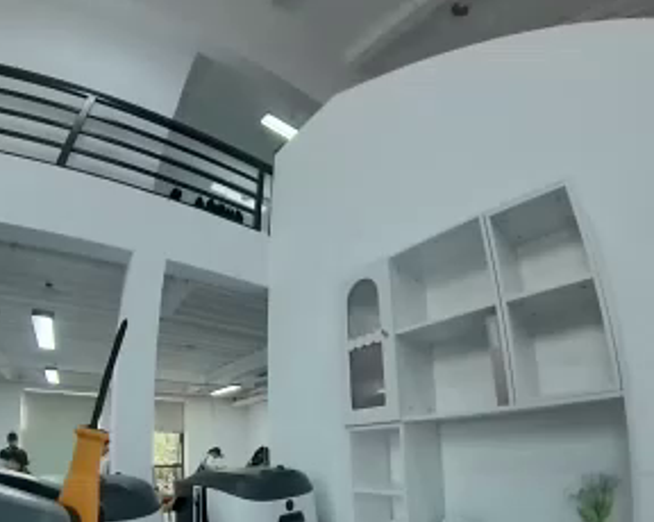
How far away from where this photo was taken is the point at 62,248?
1962mm

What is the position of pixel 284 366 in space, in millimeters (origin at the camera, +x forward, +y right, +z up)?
(2061, -270, -639)

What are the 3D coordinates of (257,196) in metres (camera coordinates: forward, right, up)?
(3.160, -0.604, 0.578)

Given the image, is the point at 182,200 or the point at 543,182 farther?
the point at 182,200

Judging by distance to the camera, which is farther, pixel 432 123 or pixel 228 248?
pixel 228 248

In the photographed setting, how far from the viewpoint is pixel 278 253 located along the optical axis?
101.22 inches

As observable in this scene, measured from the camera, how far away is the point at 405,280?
137.7cm

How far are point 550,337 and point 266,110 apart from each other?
4693 millimetres

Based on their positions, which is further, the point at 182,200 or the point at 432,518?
the point at 182,200

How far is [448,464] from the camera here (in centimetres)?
107.0

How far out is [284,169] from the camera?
2.951m

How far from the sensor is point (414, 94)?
1976mm

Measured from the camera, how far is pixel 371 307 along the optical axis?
1.326 m

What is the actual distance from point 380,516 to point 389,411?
48.3 centimetres

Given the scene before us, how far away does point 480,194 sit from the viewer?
138.4cm

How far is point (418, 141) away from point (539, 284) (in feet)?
3.319

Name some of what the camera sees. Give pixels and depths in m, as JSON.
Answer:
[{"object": "screwdriver", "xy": [82, 486], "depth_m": 0.149}]

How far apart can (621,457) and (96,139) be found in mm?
3598
